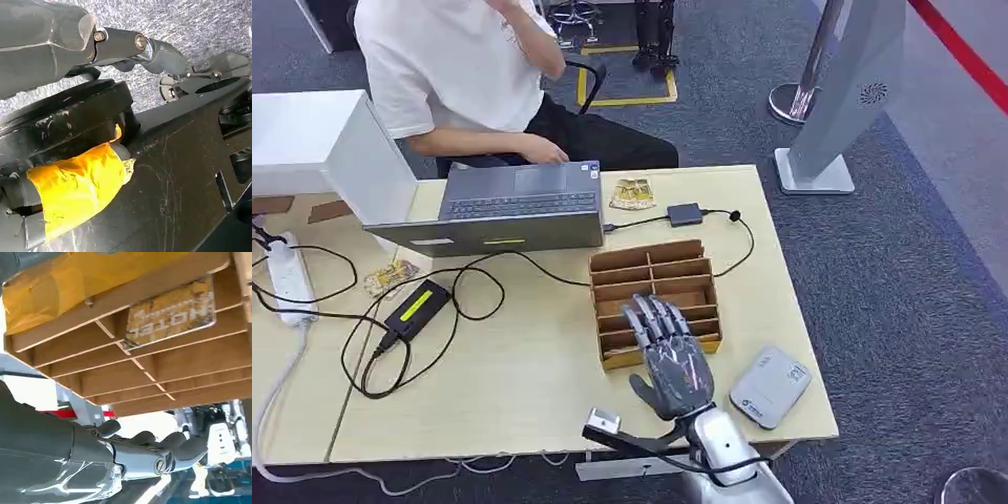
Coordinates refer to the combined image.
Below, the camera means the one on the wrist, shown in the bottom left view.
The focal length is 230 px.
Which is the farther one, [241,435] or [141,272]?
[241,435]

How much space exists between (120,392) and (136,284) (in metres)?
0.166

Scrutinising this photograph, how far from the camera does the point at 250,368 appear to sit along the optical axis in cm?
21.6

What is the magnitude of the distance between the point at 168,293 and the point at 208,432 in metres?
1.993

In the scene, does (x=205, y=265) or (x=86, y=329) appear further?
(x=86, y=329)

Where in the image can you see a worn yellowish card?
(170, 313)

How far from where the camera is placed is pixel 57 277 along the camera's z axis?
0.188m

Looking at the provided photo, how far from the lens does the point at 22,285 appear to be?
0.212 metres

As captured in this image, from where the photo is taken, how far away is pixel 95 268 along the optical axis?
16.6 centimetres

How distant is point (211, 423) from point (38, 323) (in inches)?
77.84

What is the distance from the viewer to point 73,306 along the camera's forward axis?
0.179 meters

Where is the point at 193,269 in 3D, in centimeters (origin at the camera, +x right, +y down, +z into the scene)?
(3.9, -6.3, 12.8)

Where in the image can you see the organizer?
(155, 362)

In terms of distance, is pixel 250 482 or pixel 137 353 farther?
pixel 250 482

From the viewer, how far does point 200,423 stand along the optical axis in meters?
2.018

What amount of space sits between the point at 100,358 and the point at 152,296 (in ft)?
0.337

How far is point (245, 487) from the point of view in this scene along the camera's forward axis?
146.08 inches

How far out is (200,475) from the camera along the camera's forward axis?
6.674 ft

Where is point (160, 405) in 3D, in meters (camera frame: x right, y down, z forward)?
(0.045, 0.036, 0.292)
